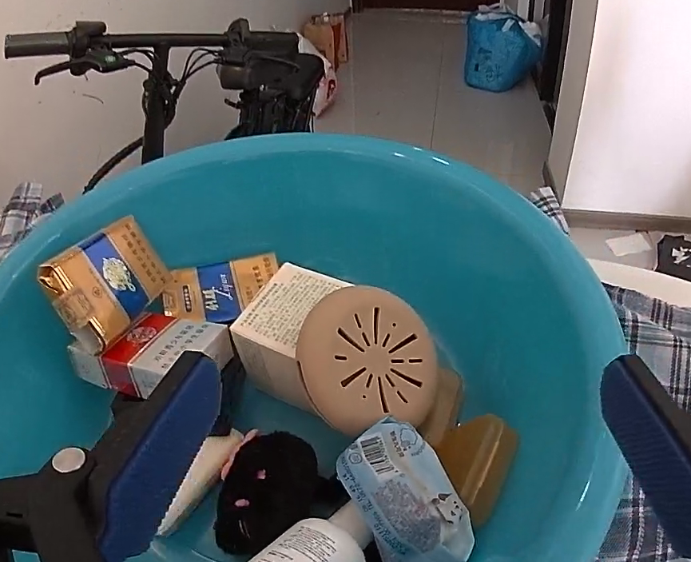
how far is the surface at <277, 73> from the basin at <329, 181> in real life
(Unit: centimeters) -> 83.2 cm
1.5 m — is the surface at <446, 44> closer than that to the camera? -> No
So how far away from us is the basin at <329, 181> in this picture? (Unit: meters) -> 0.335 m
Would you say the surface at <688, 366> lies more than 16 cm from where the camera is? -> Yes
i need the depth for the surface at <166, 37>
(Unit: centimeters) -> 63.9 cm
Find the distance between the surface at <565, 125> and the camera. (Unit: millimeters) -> 1426 mm
